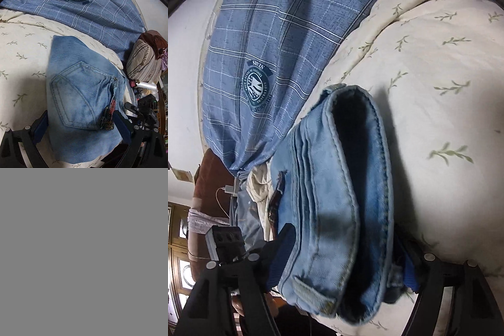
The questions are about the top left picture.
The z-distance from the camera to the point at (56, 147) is 7.5 cm.
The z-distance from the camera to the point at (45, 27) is 17.2 cm.
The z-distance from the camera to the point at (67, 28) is 23.2 cm.
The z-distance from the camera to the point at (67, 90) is 10.3 cm.
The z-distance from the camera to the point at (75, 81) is 11.3 cm.
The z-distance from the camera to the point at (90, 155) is 7.8 cm.
